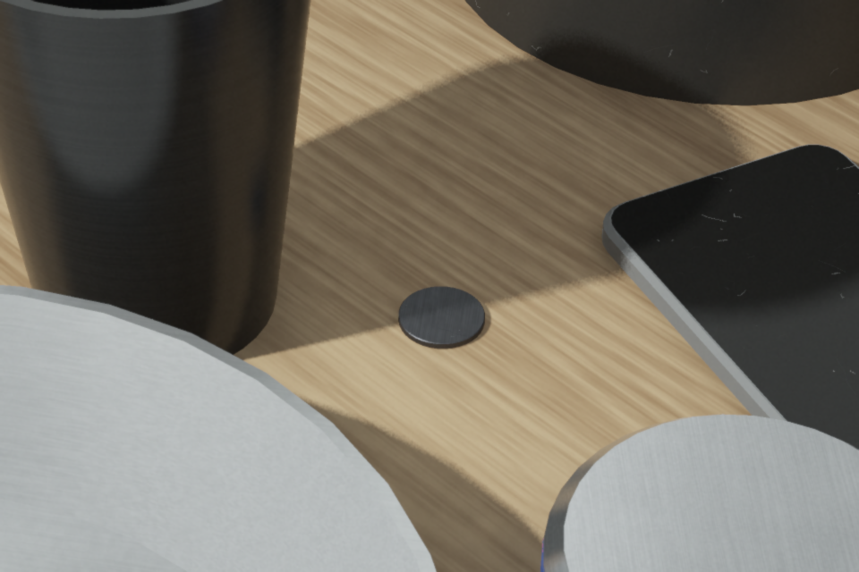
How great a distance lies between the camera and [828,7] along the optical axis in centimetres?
59.1

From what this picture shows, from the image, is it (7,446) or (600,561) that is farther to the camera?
(7,446)

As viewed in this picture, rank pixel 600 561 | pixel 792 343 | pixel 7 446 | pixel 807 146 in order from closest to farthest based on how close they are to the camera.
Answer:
pixel 600 561 → pixel 7 446 → pixel 792 343 → pixel 807 146

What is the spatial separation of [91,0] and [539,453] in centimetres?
15.5

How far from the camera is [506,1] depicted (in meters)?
0.624

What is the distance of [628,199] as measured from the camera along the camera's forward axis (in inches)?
22.71

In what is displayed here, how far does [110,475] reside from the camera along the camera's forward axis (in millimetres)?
476

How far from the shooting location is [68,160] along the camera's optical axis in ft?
1.539

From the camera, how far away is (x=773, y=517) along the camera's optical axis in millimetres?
443

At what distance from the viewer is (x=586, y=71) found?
616 mm

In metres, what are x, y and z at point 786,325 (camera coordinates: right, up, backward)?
(0.088, -0.010, -0.527)

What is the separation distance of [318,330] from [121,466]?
0.079 m

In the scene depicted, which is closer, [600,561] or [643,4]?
[600,561]

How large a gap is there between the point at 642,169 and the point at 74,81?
191 mm

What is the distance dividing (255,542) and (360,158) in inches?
6.32

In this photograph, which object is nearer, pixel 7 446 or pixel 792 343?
pixel 7 446

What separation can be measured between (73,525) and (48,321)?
4.6cm

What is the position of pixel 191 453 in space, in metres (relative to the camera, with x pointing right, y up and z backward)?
(-0.052, -0.037, -0.466)

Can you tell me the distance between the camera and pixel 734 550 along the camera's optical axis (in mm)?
435

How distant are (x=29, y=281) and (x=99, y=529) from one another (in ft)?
0.306

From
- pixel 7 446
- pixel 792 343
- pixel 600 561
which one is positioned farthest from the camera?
pixel 792 343

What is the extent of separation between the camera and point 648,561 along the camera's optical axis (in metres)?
0.433

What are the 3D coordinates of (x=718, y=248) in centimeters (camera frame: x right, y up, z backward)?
(7.5, 1.0, -54.9)
